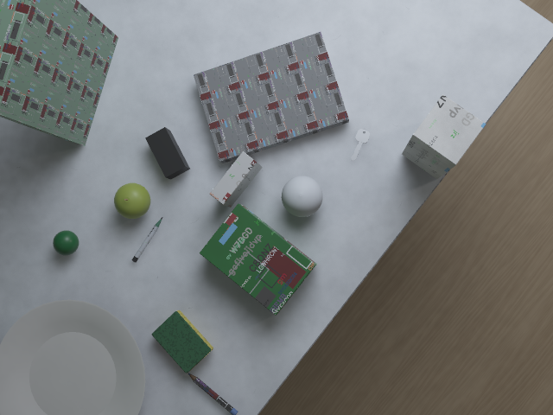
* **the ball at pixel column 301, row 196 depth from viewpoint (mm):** 1076
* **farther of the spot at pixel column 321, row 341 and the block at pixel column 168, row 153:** spot at pixel column 321, row 341
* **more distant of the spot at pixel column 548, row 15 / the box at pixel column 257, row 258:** spot at pixel column 548, row 15
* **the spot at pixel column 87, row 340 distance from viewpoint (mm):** 1164
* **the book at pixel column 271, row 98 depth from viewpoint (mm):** 1126
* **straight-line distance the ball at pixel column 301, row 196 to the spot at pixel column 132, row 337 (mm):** 367
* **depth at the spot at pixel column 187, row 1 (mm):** 1181
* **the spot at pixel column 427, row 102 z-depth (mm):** 1129
